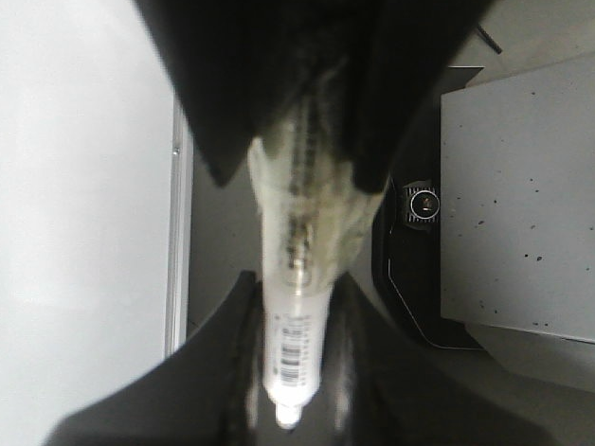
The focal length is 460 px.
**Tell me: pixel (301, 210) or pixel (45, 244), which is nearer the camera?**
Pixel (301, 210) is in front.

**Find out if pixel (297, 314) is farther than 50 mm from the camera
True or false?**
True.

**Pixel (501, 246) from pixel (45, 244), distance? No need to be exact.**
About 571 mm apart.

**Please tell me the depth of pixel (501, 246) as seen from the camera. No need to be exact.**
The camera is 642 mm from pixel (501, 246).

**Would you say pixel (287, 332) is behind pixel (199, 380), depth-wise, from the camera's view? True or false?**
True.

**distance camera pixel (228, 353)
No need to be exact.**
It's about 77 mm away.

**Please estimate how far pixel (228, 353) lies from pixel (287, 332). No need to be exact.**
Close to 21 mm.

